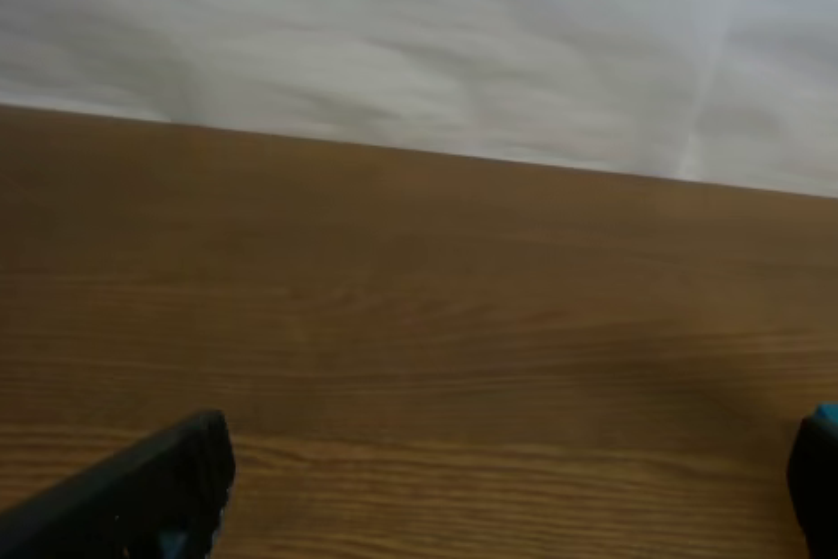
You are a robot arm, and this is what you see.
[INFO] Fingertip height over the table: 0.170 m
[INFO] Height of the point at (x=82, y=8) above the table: 0.104 m
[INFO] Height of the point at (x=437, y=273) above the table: 0.000 m
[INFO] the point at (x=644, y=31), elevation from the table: 0.153 m
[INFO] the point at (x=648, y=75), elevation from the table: 0.110 m
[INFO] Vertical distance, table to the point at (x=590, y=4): 0.171 m
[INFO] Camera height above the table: 0.249 m
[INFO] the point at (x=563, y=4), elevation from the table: 0.167 m
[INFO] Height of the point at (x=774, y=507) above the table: 0.000 m
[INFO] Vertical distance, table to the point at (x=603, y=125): 0.052 m
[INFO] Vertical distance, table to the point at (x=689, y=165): 0.018 m
